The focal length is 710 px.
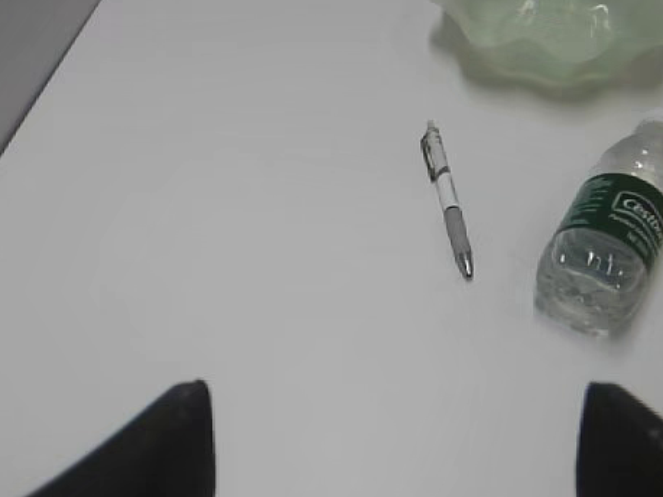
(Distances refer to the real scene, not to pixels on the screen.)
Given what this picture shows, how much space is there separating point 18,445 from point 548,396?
0.276 m

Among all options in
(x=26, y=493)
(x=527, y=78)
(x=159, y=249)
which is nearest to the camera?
(x=26, y=493)

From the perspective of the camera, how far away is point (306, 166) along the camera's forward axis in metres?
0.507

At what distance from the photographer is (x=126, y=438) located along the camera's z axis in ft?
0.322

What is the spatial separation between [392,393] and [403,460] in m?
0.038

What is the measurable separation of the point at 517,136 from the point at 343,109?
135 mm

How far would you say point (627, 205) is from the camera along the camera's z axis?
0.394 m

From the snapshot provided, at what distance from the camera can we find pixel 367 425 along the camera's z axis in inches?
14.68

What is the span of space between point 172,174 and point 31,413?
0.189 m

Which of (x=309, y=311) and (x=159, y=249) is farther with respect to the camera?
(x=159, y=249)

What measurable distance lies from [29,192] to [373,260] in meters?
0.241

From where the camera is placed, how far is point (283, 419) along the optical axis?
37.7 cm

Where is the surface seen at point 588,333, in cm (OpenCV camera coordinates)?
(14.9, 4.9, 40.5)

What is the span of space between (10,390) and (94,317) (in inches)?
2.27

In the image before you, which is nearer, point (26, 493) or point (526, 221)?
point (26, 493)

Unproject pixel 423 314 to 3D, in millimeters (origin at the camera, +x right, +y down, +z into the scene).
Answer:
(55, 39, 418)

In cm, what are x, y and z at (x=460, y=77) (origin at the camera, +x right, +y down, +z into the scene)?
(10.5, -13.9, 57.2)

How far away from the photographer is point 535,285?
420mm

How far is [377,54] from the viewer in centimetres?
59.6

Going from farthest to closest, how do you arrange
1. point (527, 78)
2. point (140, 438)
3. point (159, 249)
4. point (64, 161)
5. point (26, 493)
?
point (527, 78), point (64, 161), point (159, 249), point (26, 493), point (140, 438)

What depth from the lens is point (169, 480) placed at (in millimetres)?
101

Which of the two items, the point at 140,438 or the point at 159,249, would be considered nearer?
the point at 140,438

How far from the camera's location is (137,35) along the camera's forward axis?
625mm
